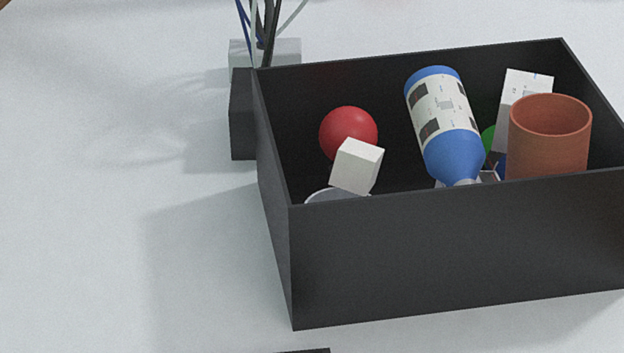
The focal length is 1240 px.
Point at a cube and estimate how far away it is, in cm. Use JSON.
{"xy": [356, 166], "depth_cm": 138.7}
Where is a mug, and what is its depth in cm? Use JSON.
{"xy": [547, 148], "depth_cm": 134.7}
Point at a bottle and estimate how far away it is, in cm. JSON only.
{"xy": [444, 126], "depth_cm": 140.9}
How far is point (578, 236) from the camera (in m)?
1.373
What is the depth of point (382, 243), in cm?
133.2
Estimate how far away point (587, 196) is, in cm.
134.4
